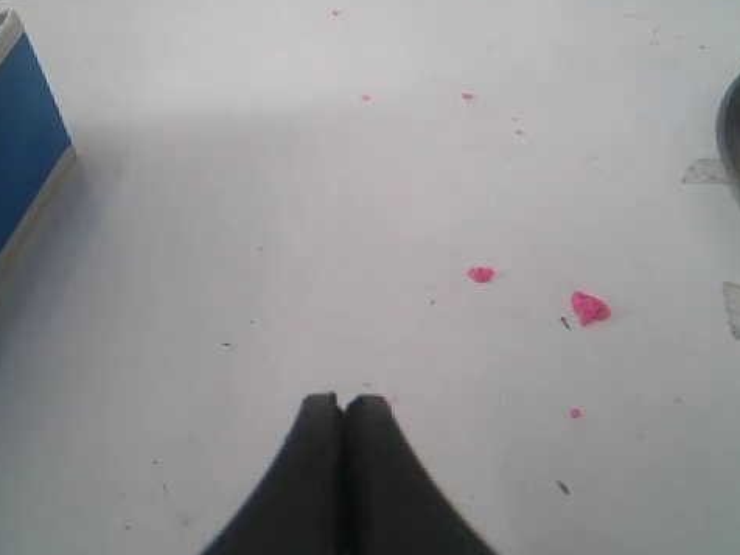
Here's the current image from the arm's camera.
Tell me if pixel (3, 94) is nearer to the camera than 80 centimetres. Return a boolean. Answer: True
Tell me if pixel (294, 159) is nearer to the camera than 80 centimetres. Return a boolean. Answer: True
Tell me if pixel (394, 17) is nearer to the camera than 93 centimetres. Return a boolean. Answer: True
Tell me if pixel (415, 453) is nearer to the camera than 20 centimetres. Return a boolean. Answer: False
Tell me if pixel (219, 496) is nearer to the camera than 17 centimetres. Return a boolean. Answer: False
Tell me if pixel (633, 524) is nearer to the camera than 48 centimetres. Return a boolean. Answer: True
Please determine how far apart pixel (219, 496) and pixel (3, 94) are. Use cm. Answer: 23.6 centimetres
